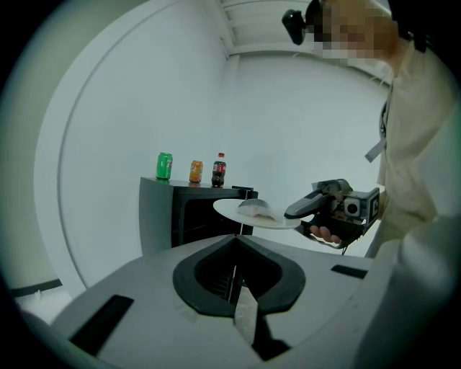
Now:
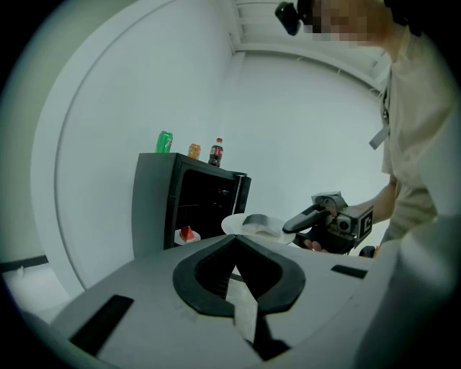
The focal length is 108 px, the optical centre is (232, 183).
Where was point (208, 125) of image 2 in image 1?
[209, 135]
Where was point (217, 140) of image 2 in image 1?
[219, 155]
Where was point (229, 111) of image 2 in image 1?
[229, 119]
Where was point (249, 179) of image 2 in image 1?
[256, 192]
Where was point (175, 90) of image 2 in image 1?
[170, 105]
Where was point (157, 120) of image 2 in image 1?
[155, 140]
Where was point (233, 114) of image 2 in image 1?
[234, 122]
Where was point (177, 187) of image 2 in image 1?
[180, 220]
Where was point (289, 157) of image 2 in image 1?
[296, 162]
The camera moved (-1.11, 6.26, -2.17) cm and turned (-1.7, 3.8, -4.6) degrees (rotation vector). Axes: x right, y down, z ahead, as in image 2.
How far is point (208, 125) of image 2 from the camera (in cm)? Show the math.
Same point in image 1: (209, 135)
Lens distortion: too large to triangulate
Depth by eye ≈ 92.0 cm
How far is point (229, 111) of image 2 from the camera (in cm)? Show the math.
Same point in image 1: (229, 119)
Lens distortion: too large to triangulate
Depth by eye ≈ 94.0 cm
